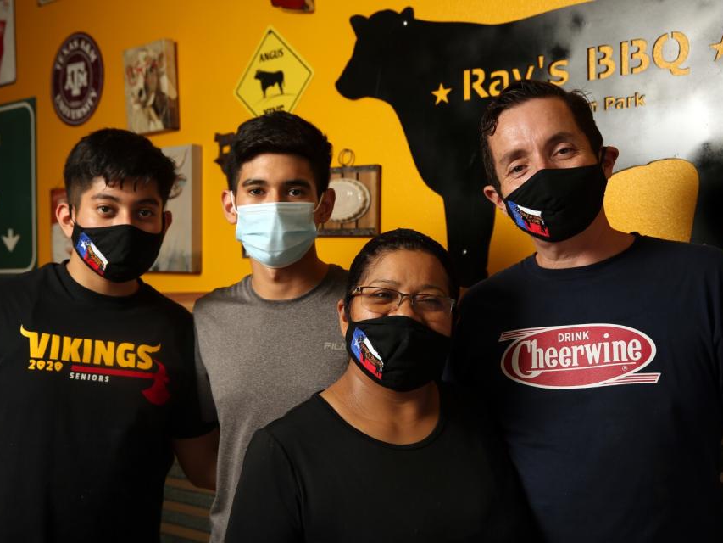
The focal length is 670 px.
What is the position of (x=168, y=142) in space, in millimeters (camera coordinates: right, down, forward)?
(-751, -502, 2602)

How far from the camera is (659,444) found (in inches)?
49.2

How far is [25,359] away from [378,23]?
1395 millimetres

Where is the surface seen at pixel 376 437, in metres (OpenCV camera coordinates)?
(0.03, 0.31, 1.26)

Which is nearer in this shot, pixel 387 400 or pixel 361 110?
pixel 387 400

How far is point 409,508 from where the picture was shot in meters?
1.20

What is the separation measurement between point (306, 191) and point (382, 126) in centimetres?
57

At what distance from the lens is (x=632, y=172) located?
1709mm

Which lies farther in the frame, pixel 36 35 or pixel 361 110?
pixel 36 35

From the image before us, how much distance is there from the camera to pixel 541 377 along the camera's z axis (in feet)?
4.46

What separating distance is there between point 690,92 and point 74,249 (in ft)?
5.12

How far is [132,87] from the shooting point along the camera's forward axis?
2.66 m

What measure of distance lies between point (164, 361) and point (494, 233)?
3.16 feet

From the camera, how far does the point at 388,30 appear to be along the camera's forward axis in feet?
6.81

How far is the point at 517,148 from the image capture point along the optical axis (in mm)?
1369

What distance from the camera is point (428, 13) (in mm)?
2012

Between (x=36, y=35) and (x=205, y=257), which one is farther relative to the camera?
(x=36, y=35)

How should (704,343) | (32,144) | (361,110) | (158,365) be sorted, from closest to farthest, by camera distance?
(704,343) < (158,365) < (361,110) < (32,144)

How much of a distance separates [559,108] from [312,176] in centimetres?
61

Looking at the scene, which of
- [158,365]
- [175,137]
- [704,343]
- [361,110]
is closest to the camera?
[704,343]

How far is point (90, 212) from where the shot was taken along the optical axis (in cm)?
163

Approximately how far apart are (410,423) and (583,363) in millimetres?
359

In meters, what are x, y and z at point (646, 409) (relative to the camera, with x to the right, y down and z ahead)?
(0.53, 0.26, 1.26)
